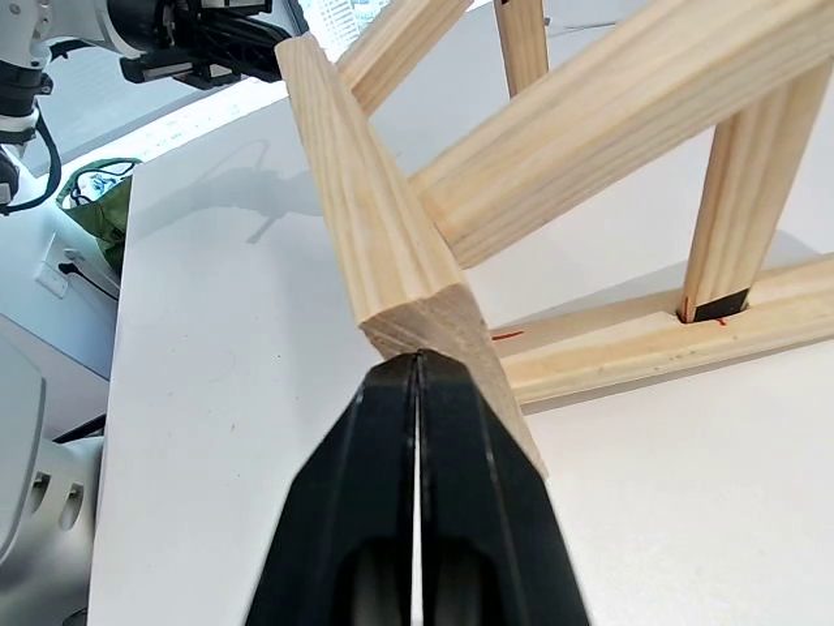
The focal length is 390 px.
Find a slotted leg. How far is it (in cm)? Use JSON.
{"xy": [760, 144], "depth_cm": 12.2}
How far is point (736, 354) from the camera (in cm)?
17.9
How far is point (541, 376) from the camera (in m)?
0.195
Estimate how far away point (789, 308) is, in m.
0.176
